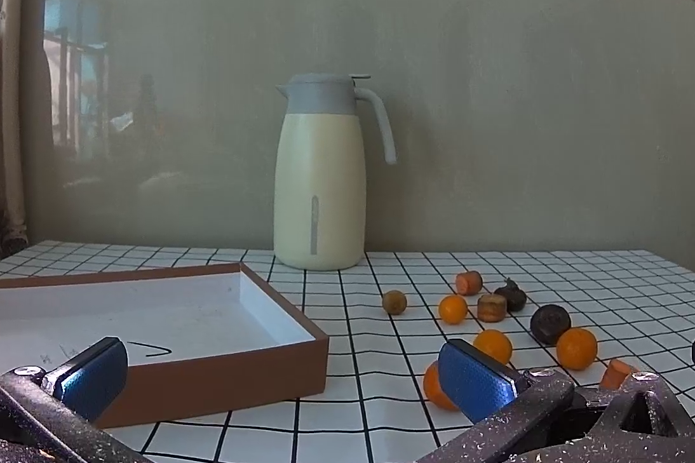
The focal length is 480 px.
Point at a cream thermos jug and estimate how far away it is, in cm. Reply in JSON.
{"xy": [321, 160], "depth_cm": 63.4}
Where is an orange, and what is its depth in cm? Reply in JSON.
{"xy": [575, 346], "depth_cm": 34.6}
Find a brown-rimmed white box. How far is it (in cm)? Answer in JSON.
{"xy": [212, 340], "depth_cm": 43.4}
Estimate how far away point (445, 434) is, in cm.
28.9
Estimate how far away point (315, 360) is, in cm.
34.2
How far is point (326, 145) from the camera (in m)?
0.632
